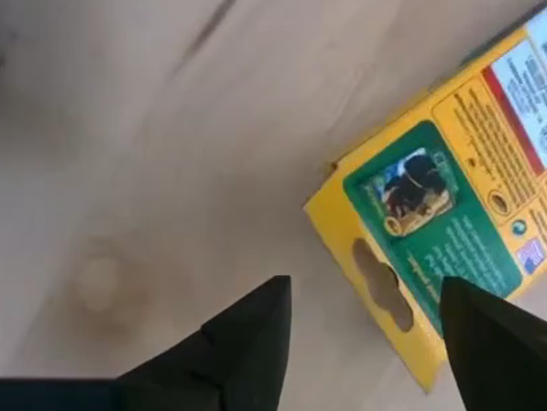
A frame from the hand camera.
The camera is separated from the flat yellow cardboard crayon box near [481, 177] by 12.3 cm.
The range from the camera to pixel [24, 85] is 11.4 cm.
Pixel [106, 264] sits 12.1 cm from the camera.
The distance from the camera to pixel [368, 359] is 13.7 cm.
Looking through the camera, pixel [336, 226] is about 11.4 cm away.
